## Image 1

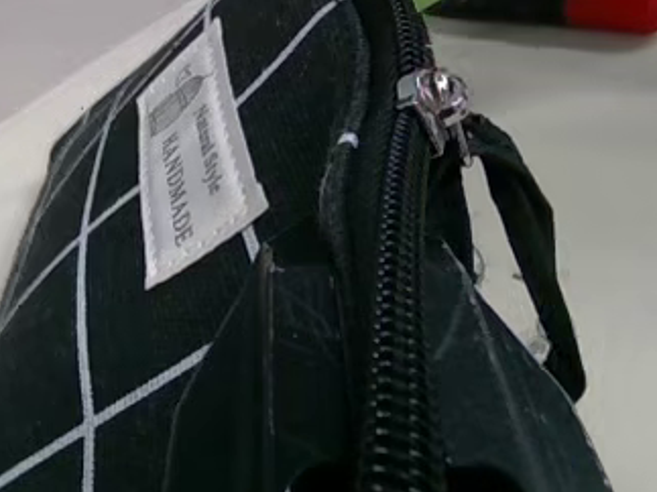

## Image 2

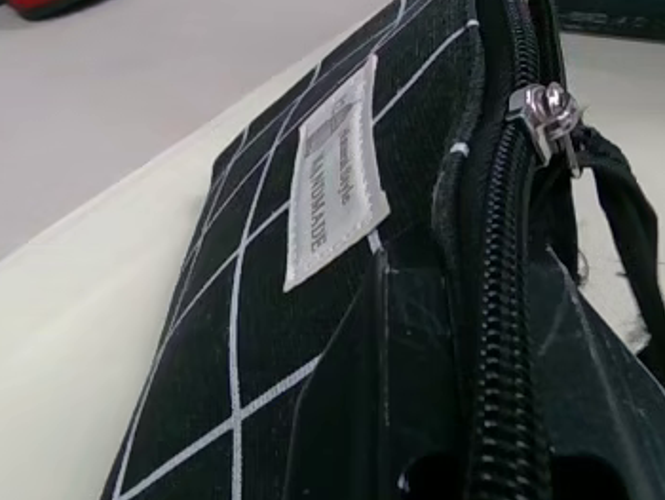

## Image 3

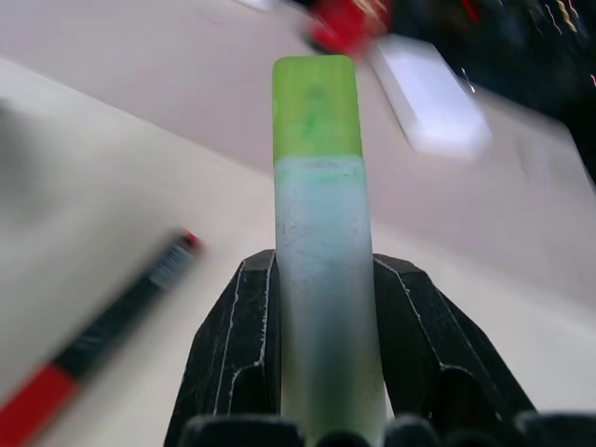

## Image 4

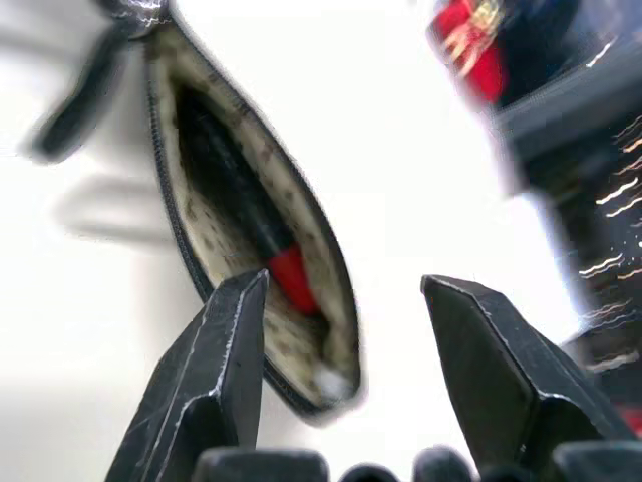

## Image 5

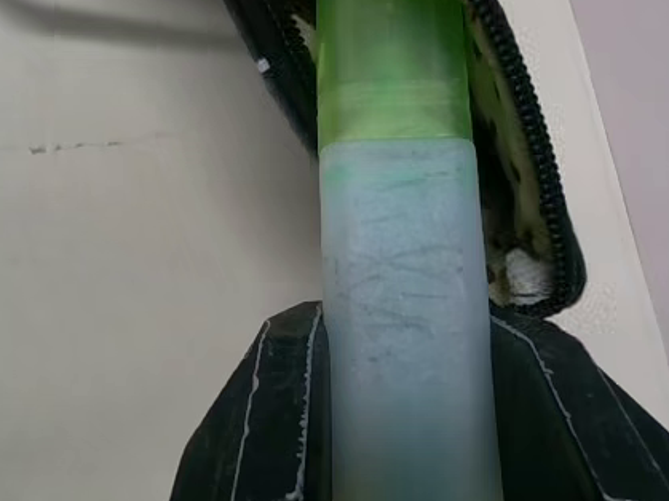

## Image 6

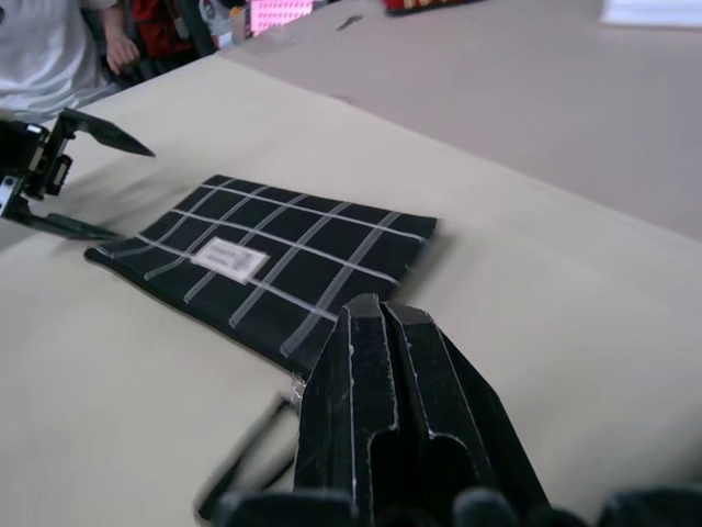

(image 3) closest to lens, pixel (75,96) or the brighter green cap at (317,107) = the brighter green cap at (317,107)
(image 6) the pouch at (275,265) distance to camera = 27.4 cm
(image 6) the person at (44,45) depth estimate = 107.5 cm
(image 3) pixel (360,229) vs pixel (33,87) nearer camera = pixel (360,229)
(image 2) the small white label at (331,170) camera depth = 15.9 cm
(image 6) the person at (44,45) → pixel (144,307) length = 115.1 cm
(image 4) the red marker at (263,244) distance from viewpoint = 17.9 cm
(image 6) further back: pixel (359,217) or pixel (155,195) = pixel (155,195)
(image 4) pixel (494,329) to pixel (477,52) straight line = 62.9 cm
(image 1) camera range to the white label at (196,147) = 15.5 cm
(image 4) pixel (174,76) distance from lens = 15.0 cm
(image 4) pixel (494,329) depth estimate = 6.9 cm
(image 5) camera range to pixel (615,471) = 6.1 cm
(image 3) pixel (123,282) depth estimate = 20.8 cm
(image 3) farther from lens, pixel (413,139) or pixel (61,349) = pixel (413,139)
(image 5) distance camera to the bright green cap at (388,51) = 9.5 cm
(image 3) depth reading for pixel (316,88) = 9.8 cm
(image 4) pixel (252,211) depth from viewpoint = 17.8 cm
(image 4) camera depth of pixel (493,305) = 7.5 cm
